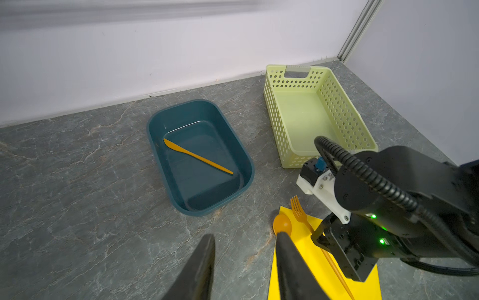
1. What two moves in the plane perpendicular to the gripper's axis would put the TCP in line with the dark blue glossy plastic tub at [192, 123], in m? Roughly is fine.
To center the dark blue glossy plastic tub at [192, 123] on the tool axis, the gripper moves 0.13 m to the left and 0.06 m down.
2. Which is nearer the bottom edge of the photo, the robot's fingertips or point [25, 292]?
Point [25, 292] is nearer the bottom of the photo than the robot's fingertips.
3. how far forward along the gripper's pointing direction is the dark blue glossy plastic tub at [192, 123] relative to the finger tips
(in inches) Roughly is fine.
The dark blue glossy plastic tub at [192, 123]: 14 in.
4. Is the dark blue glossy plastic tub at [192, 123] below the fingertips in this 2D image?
No.
